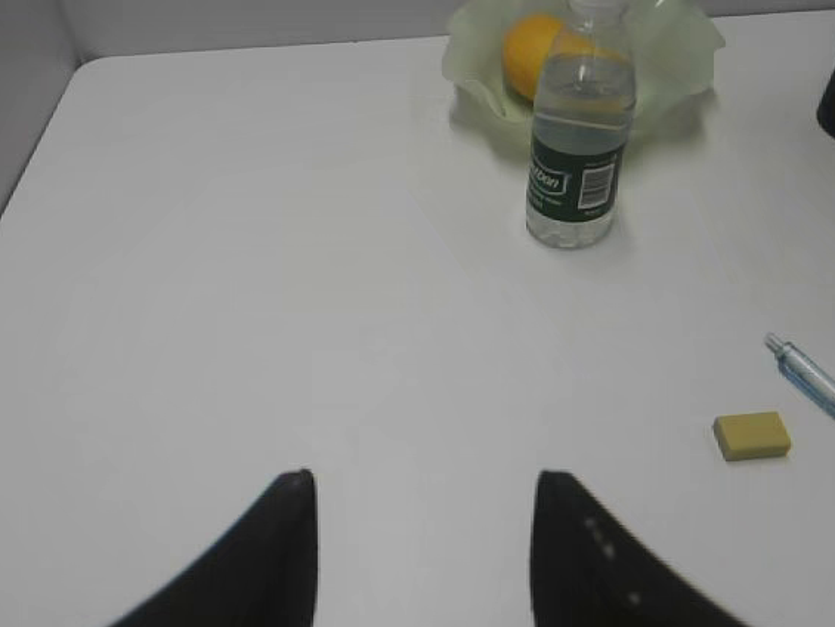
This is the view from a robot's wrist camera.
Which of the yellow eraser or the bottle seen at (585, 99) would a right-to-left scan of the image pass over second?
the bottle

Suppose the yellow eraser stays put and the bottle seen at (585, 99) gets nudged away from it. Seen from the camera, does the bottle seen at (585, 99) slide left or right?
left

